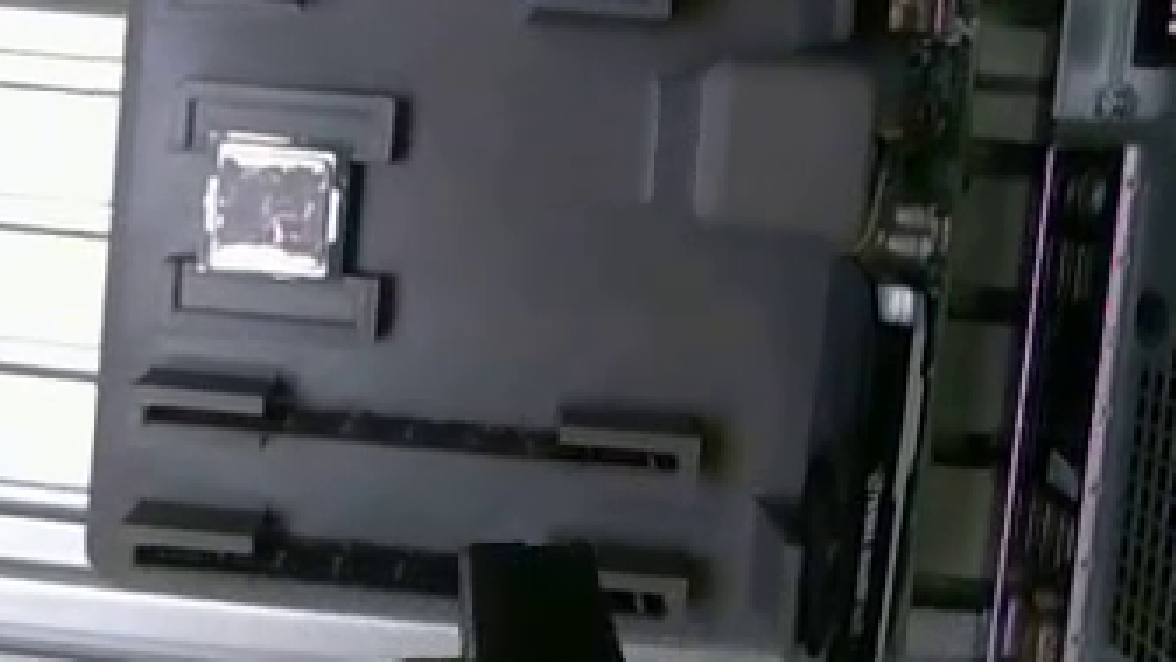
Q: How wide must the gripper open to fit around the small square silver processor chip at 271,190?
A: The real-world width of the small square silver processor chip at 271,190 is close to 35mm.
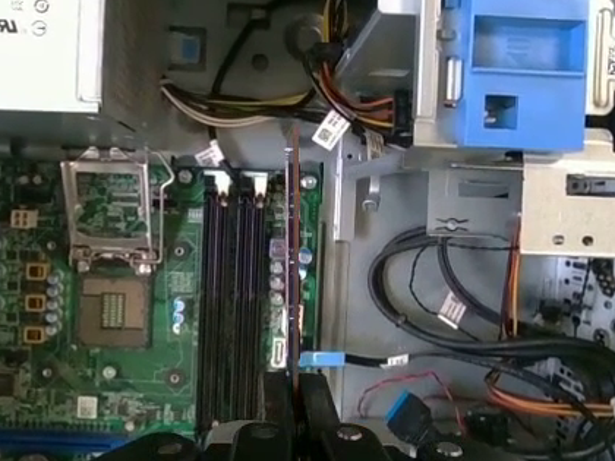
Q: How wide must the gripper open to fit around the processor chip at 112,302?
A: The real-world width of the processor chip at 112,302 is close to 41mm.
